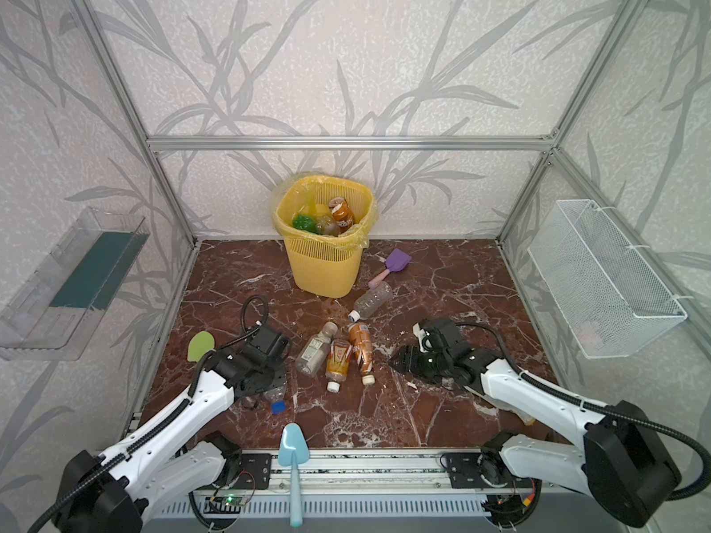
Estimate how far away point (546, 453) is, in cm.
55.2
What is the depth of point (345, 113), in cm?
92.7
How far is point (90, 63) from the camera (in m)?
0.77
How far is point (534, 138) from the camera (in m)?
0.97
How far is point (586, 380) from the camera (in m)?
0.88
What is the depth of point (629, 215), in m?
0.76
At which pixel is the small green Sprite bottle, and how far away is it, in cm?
(305, 222), 100.2 cm
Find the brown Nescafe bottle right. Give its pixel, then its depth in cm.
(342, 215), 100.7 cm
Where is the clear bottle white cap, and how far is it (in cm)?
(373, 301), 99.6 cm
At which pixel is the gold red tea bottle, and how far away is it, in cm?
(338, 356), 88.0 cm
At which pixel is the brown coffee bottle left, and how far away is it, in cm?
(360, 336), 92.0 cm
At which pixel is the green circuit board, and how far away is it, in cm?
(231, 504), 71.6 cm
